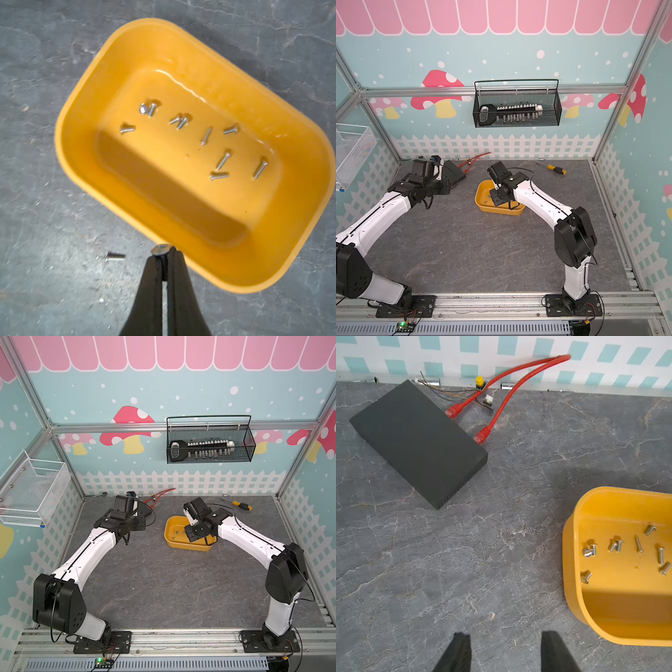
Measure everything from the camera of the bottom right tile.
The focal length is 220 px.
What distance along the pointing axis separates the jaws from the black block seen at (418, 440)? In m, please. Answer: 0.247 metres
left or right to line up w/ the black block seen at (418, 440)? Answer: left
